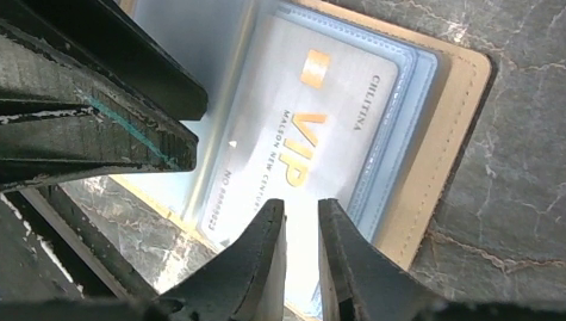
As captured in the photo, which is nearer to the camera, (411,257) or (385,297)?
(385,297)

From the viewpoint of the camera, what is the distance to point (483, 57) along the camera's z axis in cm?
14.3

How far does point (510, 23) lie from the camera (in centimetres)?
14.0

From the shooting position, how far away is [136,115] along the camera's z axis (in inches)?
6.14

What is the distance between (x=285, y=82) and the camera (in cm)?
17.5

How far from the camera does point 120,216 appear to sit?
0.245m

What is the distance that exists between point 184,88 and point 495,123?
0.358ft

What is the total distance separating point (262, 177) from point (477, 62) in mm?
82

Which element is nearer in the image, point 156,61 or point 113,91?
point 113,91

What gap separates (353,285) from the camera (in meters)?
0.083

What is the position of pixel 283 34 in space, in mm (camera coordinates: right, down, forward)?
(0, -43, 174)

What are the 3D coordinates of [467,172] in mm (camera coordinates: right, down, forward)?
(55, 3, 150)

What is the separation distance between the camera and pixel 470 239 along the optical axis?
0.151m

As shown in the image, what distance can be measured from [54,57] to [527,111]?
5.11 inches

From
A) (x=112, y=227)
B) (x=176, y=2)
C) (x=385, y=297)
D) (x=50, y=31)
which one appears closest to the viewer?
(x=385, y=297)

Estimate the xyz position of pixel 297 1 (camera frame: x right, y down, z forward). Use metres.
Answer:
(0.005, -0.054, 0.175)

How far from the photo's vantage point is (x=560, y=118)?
135 mm

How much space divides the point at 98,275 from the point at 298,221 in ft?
0.450

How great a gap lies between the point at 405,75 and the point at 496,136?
0.102 feet

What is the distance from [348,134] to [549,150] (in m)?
0.058

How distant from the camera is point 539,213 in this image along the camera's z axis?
0.458 feet

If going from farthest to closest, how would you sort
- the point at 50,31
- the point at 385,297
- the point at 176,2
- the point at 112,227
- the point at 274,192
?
the point at 112,227
the point at 176,2
the point at 274,192
the point at 50,31
the point at 385,297
